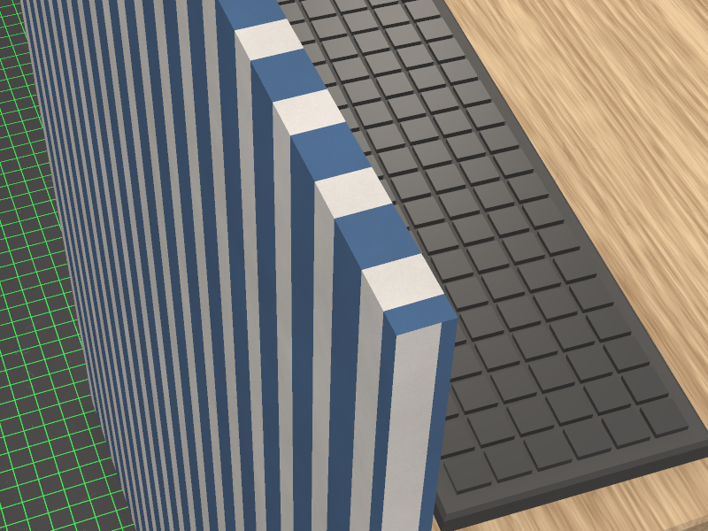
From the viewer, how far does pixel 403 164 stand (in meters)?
0.752

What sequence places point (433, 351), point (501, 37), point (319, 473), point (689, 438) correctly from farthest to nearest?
point (501, 37)
point (689, 438)
point (319, 473)
point (433, 351)

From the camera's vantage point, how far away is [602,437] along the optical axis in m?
0.640

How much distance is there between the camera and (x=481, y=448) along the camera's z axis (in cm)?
63.7

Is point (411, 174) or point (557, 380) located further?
point (411, 174)

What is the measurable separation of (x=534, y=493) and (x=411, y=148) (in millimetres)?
217

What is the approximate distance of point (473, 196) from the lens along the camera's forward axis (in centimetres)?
74.2

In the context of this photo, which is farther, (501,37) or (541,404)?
(501,37)

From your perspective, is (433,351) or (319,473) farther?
(319,473)

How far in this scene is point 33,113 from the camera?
1.961 metres

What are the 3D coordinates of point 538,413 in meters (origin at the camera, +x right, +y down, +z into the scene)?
(0.082, 0.066, 0.647)

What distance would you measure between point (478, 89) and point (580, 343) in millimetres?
181

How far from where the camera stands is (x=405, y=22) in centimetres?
83.1

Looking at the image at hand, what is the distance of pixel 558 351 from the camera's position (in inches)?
26.58

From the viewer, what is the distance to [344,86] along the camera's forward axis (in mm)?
791

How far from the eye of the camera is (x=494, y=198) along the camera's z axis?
73.7 centimetres

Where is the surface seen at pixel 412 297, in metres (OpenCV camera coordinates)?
(0.018, 0.010, 0.439)

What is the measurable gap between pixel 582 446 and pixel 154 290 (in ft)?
1.167

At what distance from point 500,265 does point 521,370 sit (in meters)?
0.065

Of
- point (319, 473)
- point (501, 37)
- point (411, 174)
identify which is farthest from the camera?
point (501, 37)

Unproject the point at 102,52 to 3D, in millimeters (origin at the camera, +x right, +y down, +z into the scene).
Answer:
(-147, -124, 847)

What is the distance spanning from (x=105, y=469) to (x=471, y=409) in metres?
1.003

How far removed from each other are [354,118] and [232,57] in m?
0.243
